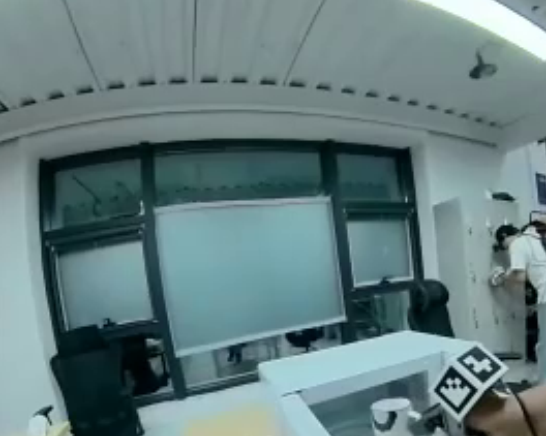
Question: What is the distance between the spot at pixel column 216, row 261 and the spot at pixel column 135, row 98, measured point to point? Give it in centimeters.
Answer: 155.9 centimeters

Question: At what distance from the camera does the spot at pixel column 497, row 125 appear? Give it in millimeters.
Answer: 2923 millimeters

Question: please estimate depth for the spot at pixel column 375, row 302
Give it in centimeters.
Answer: 311.1 centimeters

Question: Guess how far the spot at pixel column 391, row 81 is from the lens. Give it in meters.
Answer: 2.613 meters

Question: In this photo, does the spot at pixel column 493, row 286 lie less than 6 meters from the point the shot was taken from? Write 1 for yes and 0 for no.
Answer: 1

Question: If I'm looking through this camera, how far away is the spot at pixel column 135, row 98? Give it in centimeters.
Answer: 277.3 centimeters

